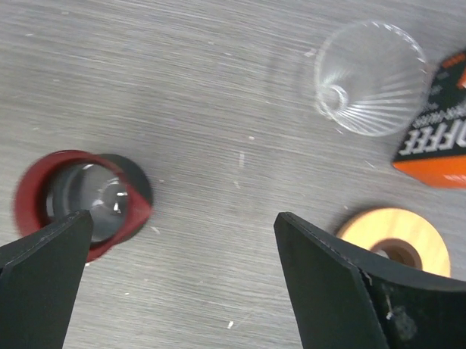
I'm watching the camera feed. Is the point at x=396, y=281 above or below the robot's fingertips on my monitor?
Below
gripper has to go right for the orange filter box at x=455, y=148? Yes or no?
Yes
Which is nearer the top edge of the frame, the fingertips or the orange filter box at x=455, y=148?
The orange filter box at x=455, y=148
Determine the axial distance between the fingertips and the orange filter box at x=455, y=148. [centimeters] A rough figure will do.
11 cm
